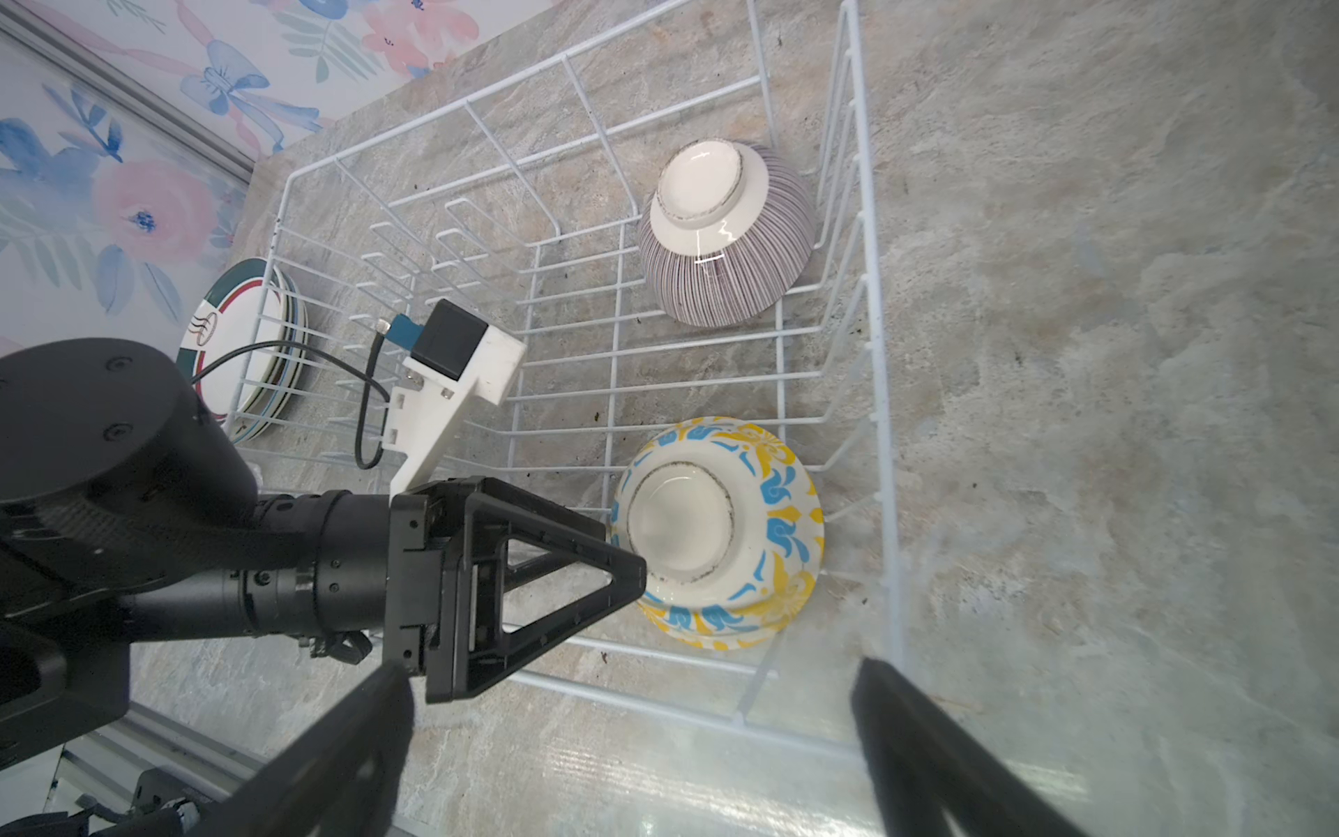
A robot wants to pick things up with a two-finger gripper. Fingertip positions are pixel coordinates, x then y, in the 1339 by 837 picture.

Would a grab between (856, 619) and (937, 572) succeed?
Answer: Yes

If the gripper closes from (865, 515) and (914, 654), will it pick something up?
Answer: No

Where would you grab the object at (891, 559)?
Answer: [[848, 573], [931, 583]]

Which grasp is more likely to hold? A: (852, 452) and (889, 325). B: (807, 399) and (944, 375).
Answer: B

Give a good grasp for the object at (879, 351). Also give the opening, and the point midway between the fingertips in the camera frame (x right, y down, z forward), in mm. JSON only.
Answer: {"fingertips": [[831, 392], [914, 382]], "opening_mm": 30, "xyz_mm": [96, -12, 189]}

